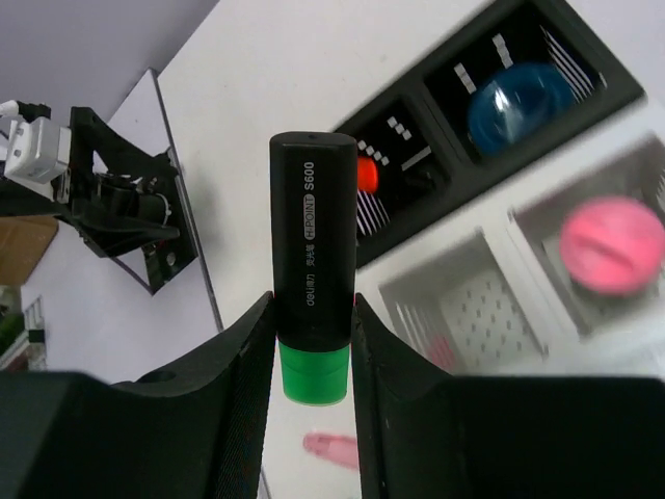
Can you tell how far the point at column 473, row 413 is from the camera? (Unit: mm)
33 mm
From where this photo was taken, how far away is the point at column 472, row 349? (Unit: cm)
33.8 cm
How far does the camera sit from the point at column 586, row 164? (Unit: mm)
209 mm
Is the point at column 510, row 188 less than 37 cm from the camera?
Yes
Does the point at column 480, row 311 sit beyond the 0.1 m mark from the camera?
Yes
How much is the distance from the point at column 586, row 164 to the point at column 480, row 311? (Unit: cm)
15.5 cm
